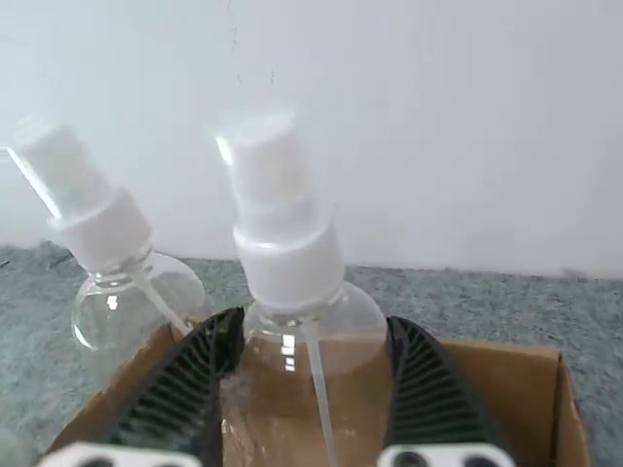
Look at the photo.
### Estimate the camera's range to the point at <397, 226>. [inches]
About 11.6 inches.

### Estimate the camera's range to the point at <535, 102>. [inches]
About 9.1 inches.

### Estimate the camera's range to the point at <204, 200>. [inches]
About 13.2 inches.

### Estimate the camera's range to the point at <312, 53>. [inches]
About 10.0 inches.

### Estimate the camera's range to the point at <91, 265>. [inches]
About 5.0 inches.

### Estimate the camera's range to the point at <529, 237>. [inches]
About 10.6 inches.

